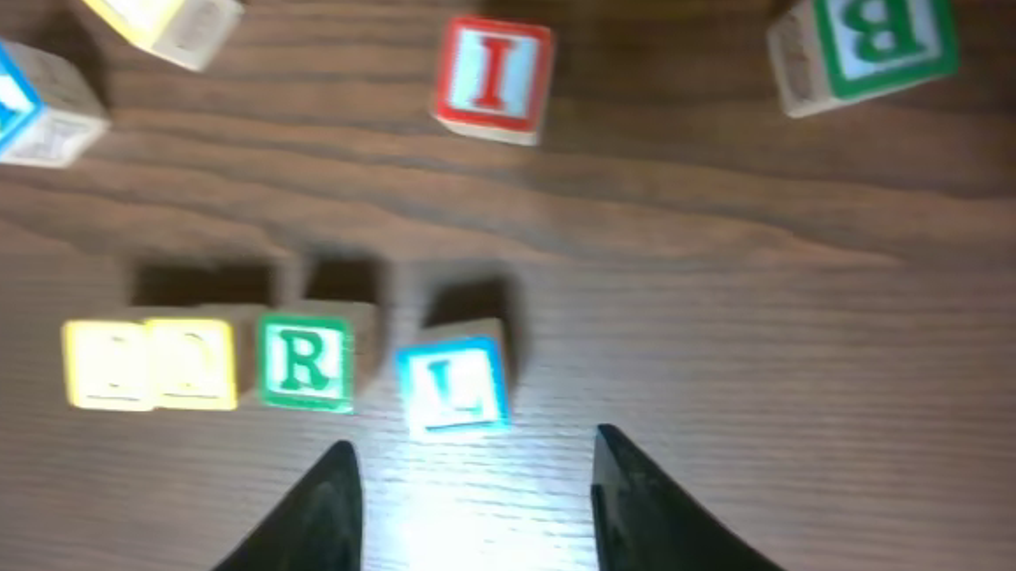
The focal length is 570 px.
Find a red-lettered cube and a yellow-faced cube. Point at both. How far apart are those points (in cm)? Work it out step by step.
Red-lettered cube: at (494, 65), depth: about 16.0 cm
Yellow-faced cube: at (104, 345), depth: about 19.0 cm
Offset in the image plane: about 15.3 cm
Depth offset = 19.0 - 16.0 = 3.0 cm
Total distance = sqrt(offset in the image plane^2 + depth offset^2) = sqrt(15.3^2 + 3.0^2) = 15.6 cm
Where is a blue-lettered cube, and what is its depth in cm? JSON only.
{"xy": [14, 95], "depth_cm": 18.4}
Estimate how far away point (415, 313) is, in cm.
20.3
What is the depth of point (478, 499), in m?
0.208
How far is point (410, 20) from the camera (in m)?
0.192
